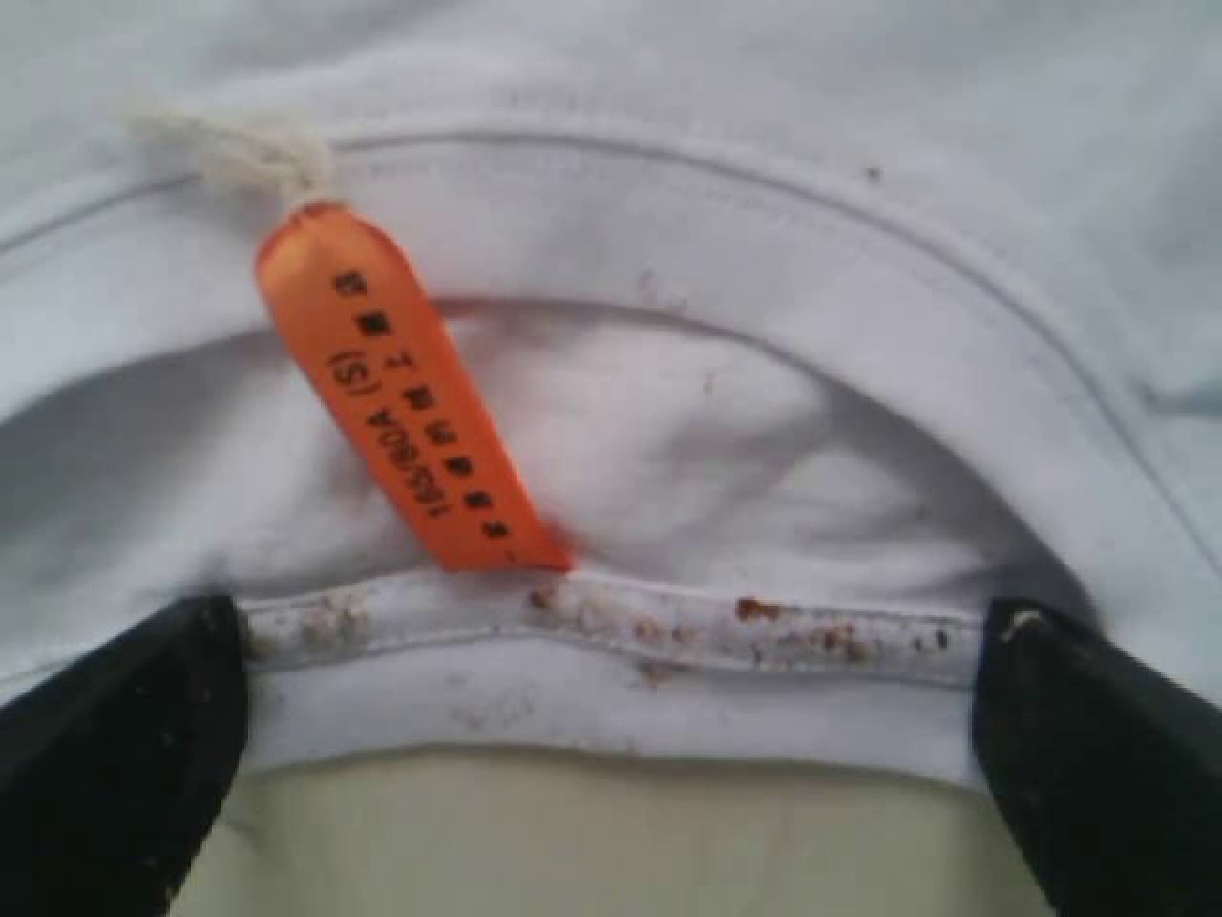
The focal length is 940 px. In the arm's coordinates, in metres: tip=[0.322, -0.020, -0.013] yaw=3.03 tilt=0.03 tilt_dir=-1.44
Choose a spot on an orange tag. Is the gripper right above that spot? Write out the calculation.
Orange tag: at (403, 402)
Where the gripper would land: (620, 662)
Error right in the image ≈ -0.023 m
Error up in the image ≈ 0.038 m
Image right, in the arm's axes = (cos(yaw), sin(yaw)) = (cos(3.03), sin(3.03)) = (-0.994, 0.111)
Image up, in the arm's axes = (-sin(yaw), cos(yaw)) = (-0.111, -0.994)
Move = error right · image right + error up · image up = -0.023 · (-0.994, 0.111) + 0.038 · (-0.111, -0.994) = (0.019, -0.040) m
Goal = tip + move = (0.322, -0.020) + (0.019, -0.040) = (0.341, -0.060) m
Distance to move = √(0.019² + (-0.040)²) = 0.044 m
Lined up (within 0.02 m)? 0.044 ≥ 0.02, so no
